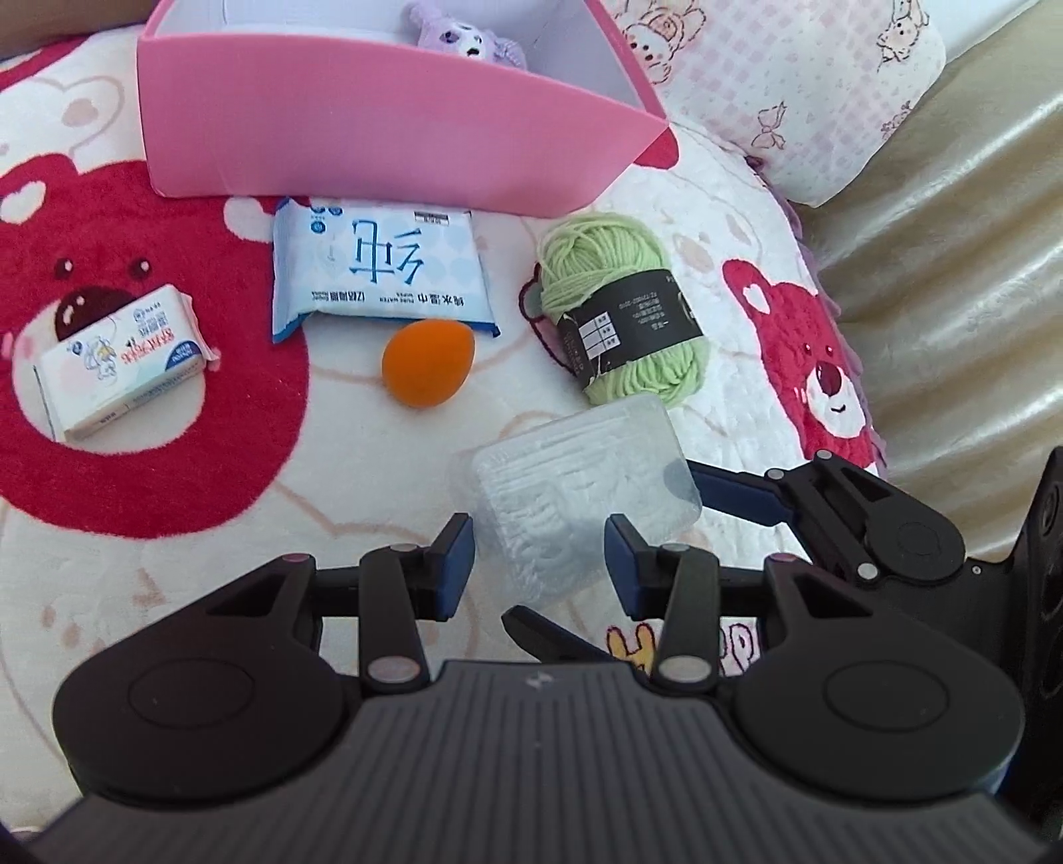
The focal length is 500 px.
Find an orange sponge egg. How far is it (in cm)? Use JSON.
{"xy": [428, 362], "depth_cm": 21.9}
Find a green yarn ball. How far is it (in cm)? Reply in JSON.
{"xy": [617, 312], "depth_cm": 25.2}
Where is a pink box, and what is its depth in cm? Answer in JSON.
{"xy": [373, 133], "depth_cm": 21.5}
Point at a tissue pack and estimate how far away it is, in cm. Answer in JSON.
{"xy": [123, 362], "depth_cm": 16.0}
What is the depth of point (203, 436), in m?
0.19
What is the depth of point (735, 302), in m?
0.40
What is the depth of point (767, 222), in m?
0.49
